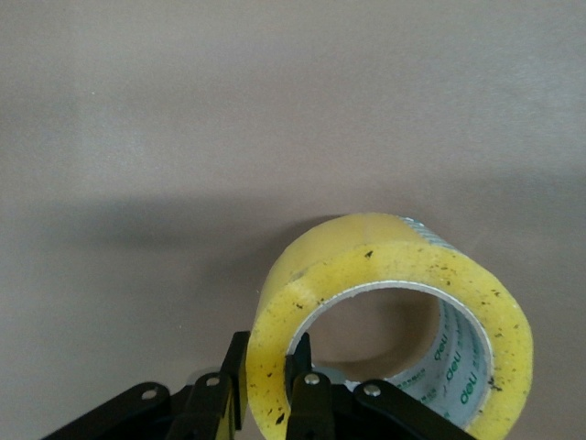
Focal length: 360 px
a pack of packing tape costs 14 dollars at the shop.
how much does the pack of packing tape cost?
the pack costs 14 dollars.
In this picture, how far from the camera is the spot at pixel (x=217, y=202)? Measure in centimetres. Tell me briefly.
Its depth is about 21.4 cm.
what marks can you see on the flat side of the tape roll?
there are small dark specks scattered over it.
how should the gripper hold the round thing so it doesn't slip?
pinch the ring wall firmly
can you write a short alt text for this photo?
a black gripper holds a roll of yellow tape over a plain grey-brown surface.
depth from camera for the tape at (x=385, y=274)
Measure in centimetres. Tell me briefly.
Somewhere near 12.9 cm.
